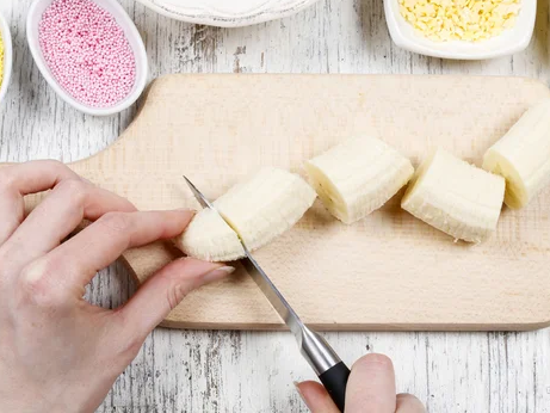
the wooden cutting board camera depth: 52.9 cm
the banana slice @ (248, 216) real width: 2.9 cm
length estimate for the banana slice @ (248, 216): 6.3 cm
